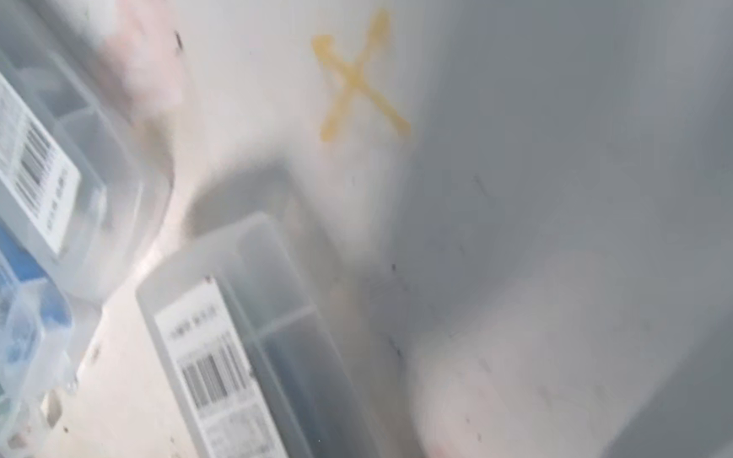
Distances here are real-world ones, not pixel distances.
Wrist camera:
Input: distance between point (192, 345) and point (20, 288)? No need to be exact. Answer in a sentence.
Output: Measured in 3D, the distance from point (192, 345) to point (20, 288) is 0.08 metres.
Input: Which is nearest the camera out of point (107, 51) and point (352, 6)? Answer in a sentence.
Output: Comparing point (107, 51) and point (352, 6), the smaller distance from the camera belongs to point (352, 6).
Input: In this picture, how far from the camera is point (20, 288)? No need to be exact. Answer in a sentence.
Output: Point (20, 288) lies at roughly 0.17 metres from the camera.
Input: What distance is point (722, 61) from the camera at? No need to be exact. Answer in a sentence.
Output: Point (722, 61) is at a depth of 0.08 metres.
Input: If I'm looking through this camera, how far away is point (192, 345)? No need to be exact. Answer in a sentence.
Output: Point (192, 345) appears at a camera distance of 0.12 metres.
Input: Point (559, 391) is it farther from camera than point (79, 91)?
Output: no
Input: Point (107, 51) from point (722, 61), distance? No need to be exact. Answer in a sentence.
Output: The straight-line distance between point (107, 51) and point (722, 61) is 0.14 metres.
Input: What distance separates point (79, 91) from point (352, 6)? No need to be exact. Answer in a sentence.
Output: A string stretched from point (79, 91) to point (352, 6) would measure 0.07 metres.
